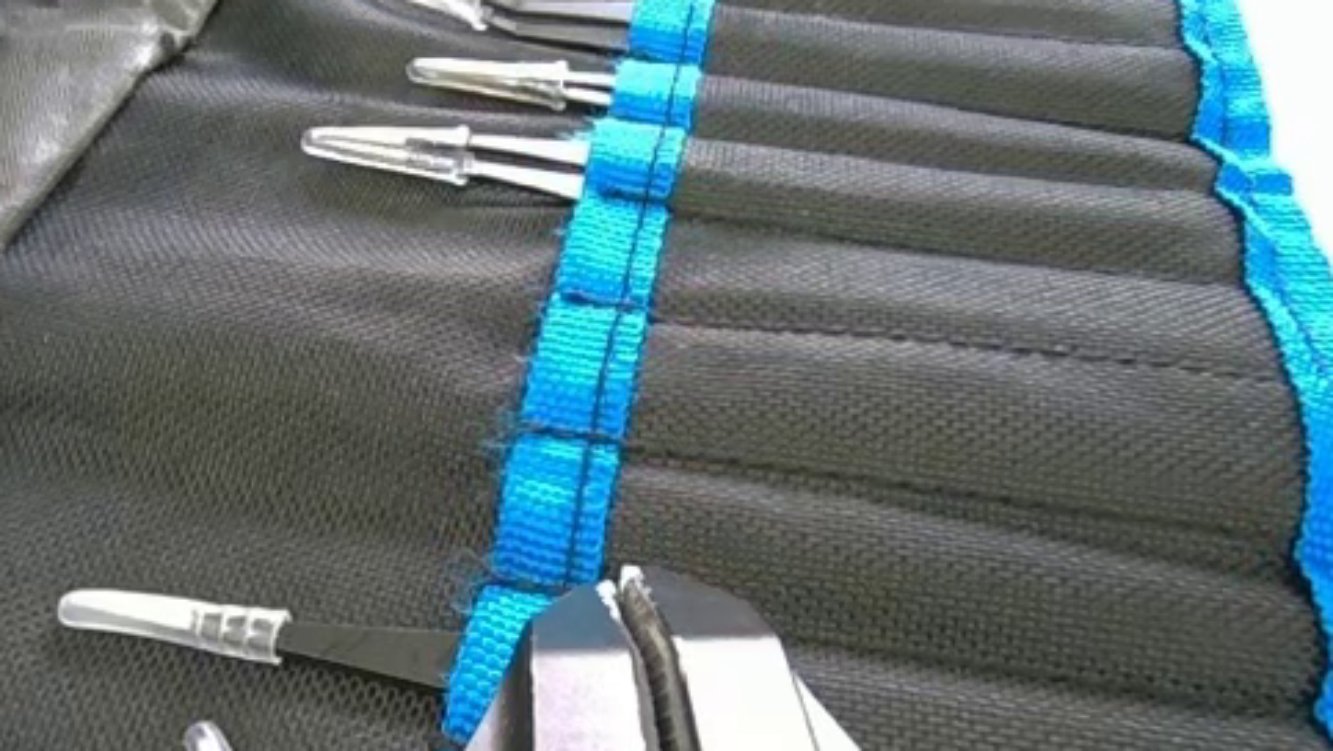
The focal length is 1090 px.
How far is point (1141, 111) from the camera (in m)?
0.172
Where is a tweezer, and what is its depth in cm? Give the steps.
Pixel: (456, 153)
Endpoints: (302, 138), (582, 170)
Apparent size = √((582 − 302)² + (170 − 138)²) = 282 px
Physical size ≈ 4.4 cm
Depth = focal length × physical size ÷ apparent size = 1090 × 4.4 ÷ 282 = 17.0 cm
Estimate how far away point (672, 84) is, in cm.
17.5
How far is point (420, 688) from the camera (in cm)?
11.6
